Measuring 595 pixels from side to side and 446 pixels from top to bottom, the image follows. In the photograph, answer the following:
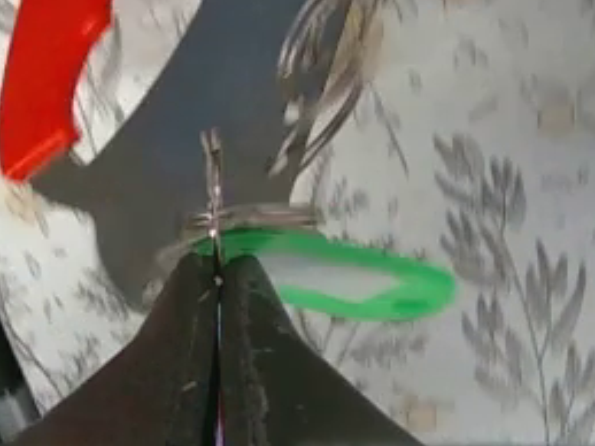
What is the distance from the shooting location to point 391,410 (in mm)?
303

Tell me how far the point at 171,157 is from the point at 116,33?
37mm

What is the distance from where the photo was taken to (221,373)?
10.1cm

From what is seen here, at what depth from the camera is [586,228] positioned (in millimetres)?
274

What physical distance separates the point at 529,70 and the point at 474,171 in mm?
31

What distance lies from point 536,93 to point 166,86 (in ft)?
0.32

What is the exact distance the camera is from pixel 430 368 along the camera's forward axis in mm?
296

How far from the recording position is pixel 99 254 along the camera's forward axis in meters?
0.28

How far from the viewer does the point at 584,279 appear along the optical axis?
0.921ft

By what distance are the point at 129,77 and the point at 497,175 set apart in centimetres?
10.1

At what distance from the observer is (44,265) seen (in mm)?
288

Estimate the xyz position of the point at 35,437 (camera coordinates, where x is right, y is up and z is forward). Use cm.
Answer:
(-2.2, -1.8, 8.3)

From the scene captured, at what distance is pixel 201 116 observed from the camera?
262 mm

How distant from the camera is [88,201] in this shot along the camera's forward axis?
27.8 cm

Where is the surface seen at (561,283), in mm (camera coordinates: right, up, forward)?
(72, -16, 282)

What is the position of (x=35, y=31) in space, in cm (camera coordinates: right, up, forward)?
(-6.8, 4.9, 24.9)
